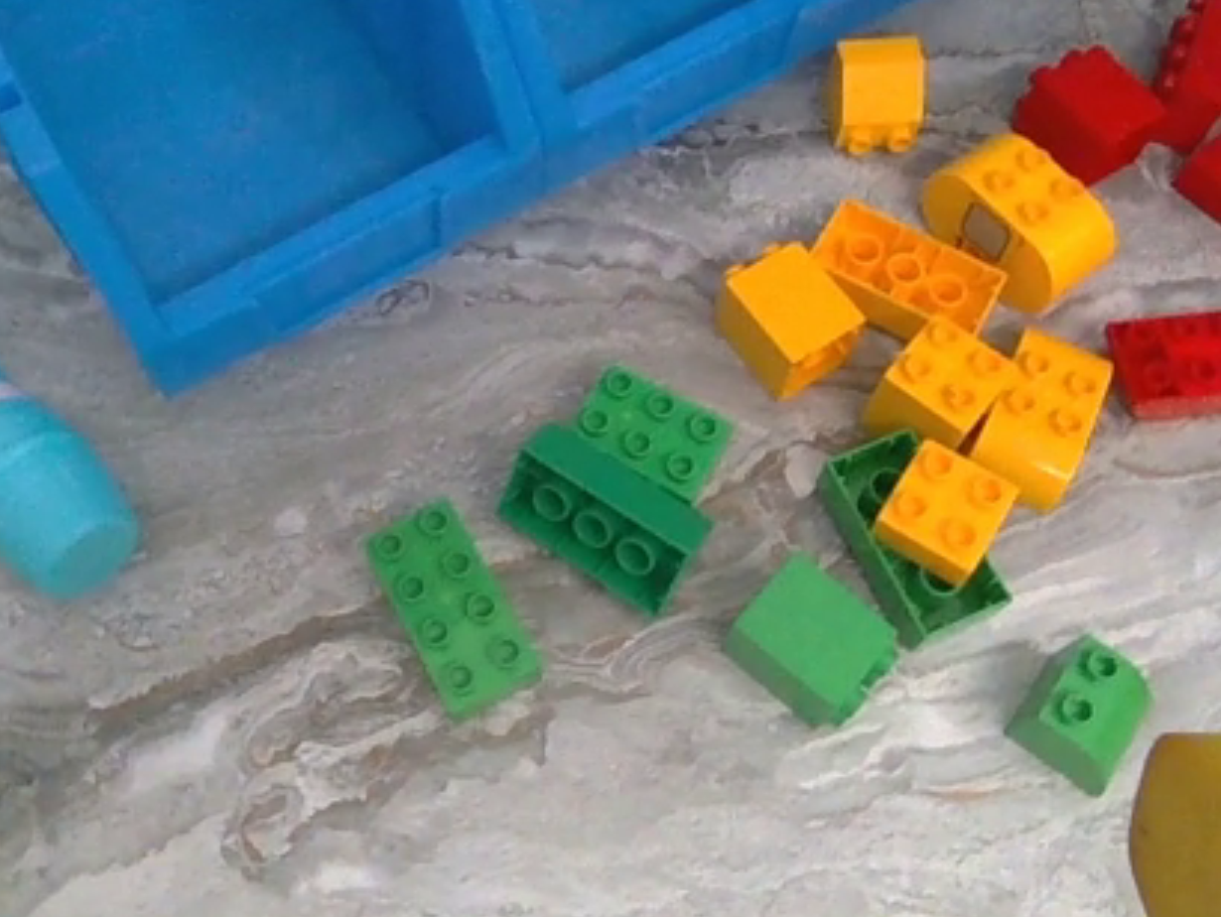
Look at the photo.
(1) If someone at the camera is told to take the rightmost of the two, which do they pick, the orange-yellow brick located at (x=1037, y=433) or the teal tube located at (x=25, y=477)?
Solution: the orange-yellow brick
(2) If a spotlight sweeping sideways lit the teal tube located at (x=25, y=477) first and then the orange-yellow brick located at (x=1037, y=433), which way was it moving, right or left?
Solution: right
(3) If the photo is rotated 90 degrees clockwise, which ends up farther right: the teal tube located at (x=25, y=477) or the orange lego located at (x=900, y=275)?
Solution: the orange lego
